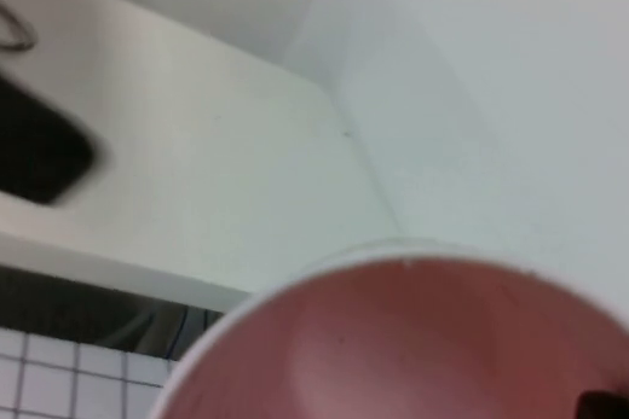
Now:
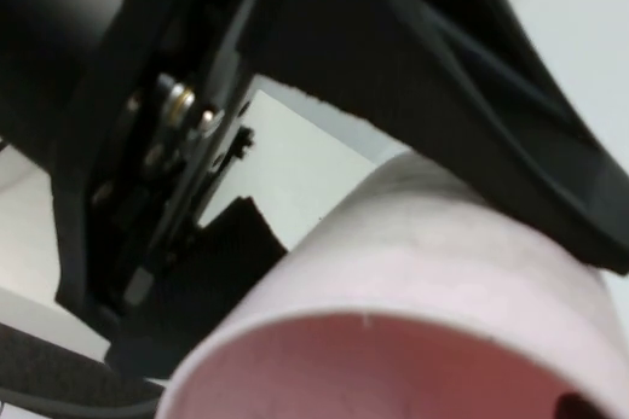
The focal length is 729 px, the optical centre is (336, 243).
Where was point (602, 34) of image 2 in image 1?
out of view
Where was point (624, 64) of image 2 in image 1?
out of view
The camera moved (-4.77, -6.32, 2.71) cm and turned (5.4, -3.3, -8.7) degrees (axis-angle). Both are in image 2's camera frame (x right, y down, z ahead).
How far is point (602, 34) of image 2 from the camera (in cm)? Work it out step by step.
Same point in image 1: out of view, so can't triangulate
Depth ≈ 70.5 cm
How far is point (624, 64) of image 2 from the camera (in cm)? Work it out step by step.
Same point in image 1: out of view, so can't triangulate
Depth ≈ 68.4 cm
